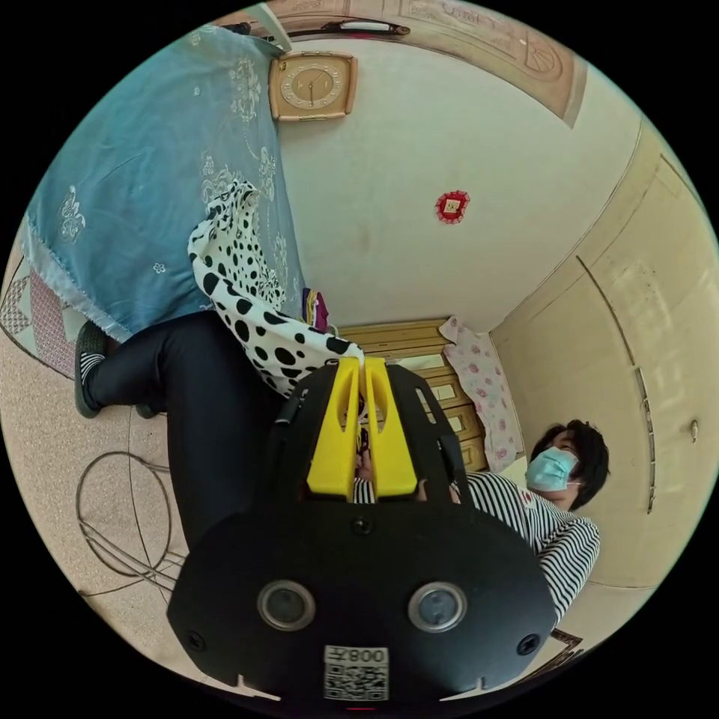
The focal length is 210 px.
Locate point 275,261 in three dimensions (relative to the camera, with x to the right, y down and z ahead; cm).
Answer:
(-42.9, -51.8, 90.9)

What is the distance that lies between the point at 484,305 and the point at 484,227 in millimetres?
1372

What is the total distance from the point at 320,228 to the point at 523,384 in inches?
127.46

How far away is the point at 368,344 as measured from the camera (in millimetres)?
2627

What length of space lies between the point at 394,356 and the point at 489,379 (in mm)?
1289

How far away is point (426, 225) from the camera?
1.449 meters

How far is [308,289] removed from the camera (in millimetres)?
1741

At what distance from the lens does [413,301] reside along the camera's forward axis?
2.428 meters

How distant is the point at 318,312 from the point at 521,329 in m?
2.949

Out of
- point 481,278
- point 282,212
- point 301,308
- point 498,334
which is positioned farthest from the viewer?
point 498,334

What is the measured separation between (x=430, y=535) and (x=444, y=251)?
7.092 feet

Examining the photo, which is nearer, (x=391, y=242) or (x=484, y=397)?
(x=391, y=242)

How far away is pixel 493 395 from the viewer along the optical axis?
2.306 meters

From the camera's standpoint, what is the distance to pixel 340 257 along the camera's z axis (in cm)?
168.3

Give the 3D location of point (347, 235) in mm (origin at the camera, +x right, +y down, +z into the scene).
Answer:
(-120, -1038, 1483)

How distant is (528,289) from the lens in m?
2.306

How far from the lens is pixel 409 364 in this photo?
2528 mm

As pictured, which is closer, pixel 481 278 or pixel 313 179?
pixel 313 179

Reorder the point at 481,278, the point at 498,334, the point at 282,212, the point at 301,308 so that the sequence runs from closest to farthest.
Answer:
the point at 282,212 → the point at 301,308 → the point at 481,278 → the point at 498,334

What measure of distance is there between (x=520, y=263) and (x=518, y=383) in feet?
5.723

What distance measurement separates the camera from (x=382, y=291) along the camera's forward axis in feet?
7.223

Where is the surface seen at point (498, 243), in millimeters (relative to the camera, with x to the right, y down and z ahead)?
(1349, -1218, 1607)

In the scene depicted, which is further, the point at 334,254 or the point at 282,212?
the point at 334,254
